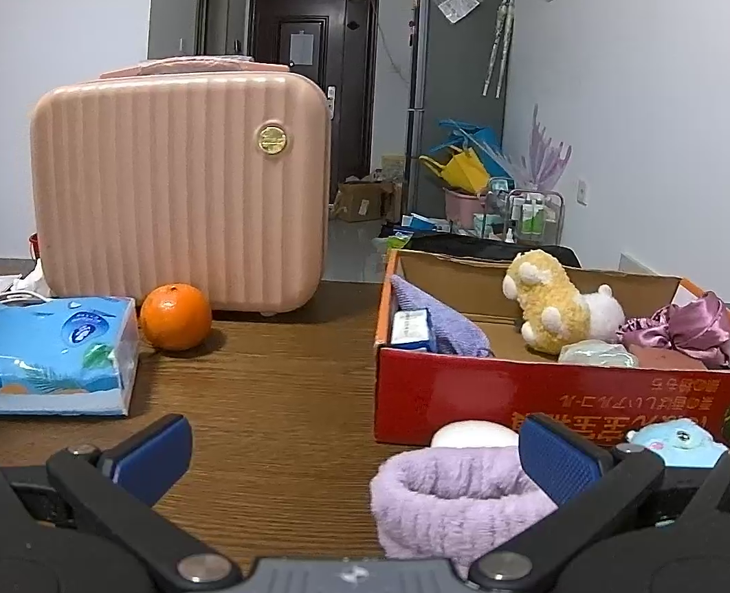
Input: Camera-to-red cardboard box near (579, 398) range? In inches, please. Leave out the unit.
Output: 11.8
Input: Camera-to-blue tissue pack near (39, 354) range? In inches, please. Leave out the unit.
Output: 11.9
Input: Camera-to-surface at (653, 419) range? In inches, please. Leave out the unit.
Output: 11.9
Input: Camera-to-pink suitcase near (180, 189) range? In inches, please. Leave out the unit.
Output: 17.4
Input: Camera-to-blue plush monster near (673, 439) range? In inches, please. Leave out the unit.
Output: 10.6
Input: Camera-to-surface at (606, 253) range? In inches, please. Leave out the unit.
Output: 63.7
